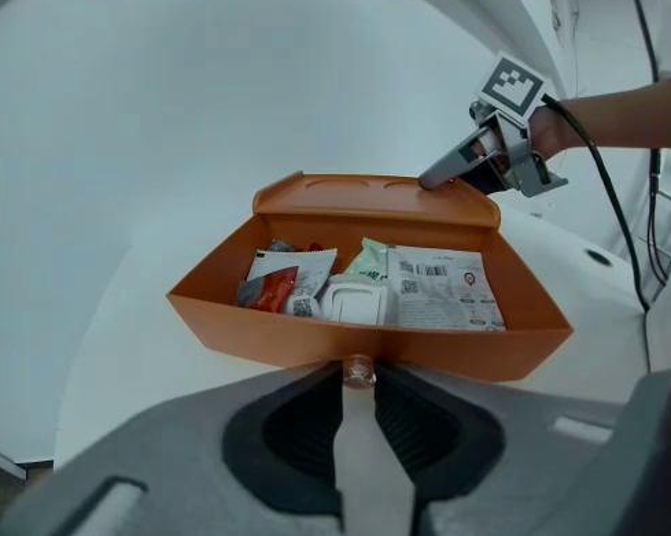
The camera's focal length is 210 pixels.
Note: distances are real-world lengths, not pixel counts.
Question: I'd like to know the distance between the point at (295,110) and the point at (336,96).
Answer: ~95 mm

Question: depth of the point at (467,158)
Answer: ~197 mm

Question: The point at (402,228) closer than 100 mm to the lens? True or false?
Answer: False

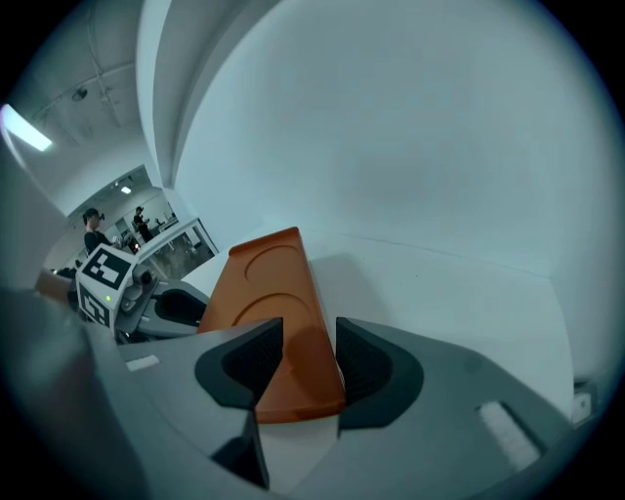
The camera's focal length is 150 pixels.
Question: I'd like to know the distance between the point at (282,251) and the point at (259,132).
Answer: ~396 mm

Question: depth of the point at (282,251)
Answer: ~183 mm

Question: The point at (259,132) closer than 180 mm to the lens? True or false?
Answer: False

